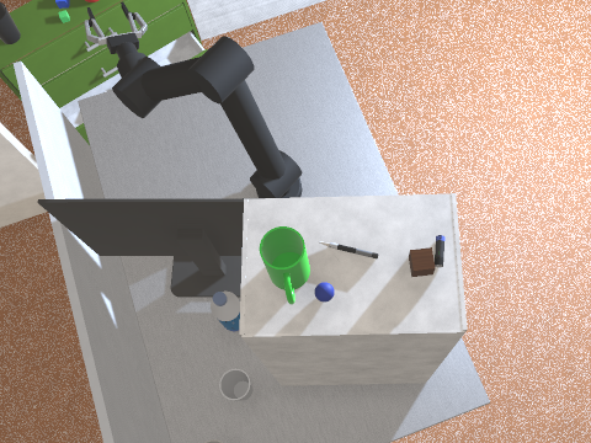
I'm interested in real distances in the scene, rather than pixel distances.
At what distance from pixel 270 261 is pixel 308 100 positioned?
0.910 meters

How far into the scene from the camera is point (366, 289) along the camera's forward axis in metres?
1.020

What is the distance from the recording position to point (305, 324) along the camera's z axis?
1.009 meters

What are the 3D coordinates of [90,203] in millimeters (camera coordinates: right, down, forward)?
(-401, -35, 1314)

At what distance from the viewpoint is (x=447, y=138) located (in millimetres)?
2678

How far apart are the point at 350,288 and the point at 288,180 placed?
65.2 centimetres

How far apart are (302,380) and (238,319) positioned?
0.675 ft

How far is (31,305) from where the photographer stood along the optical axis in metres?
2.567

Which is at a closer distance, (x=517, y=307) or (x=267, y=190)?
(x=267, y=190)

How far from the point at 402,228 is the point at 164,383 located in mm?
818

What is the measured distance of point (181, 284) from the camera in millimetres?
1664

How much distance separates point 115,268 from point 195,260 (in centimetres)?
42.9

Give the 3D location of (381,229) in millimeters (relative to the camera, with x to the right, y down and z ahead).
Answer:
(139, 13, 1055)

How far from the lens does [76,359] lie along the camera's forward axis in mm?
2473

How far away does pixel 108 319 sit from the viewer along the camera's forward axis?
1635 millimetres

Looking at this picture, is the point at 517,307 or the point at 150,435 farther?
the point at 517,307

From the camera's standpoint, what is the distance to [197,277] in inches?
65.66

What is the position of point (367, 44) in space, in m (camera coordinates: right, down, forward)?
(0.317, -0.774, 2.876)

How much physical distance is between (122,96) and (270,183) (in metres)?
0.396

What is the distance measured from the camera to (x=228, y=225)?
1.405 metres
